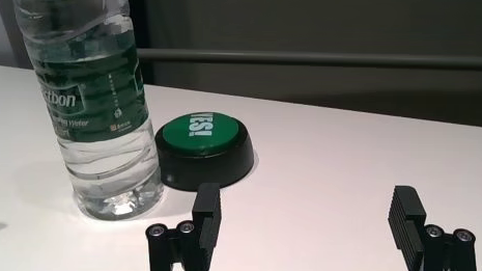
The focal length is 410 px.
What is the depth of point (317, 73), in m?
0.97
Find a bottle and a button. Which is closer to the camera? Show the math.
Bottle: at (85, 59), depth ~ 23.9 cm
Button: at (205, 142), depth ~ 33.3 cm
Compare the depths: 23.9 < 33.3
Closer to the camera: bottle
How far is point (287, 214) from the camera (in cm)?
31.0
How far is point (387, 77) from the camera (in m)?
0.94
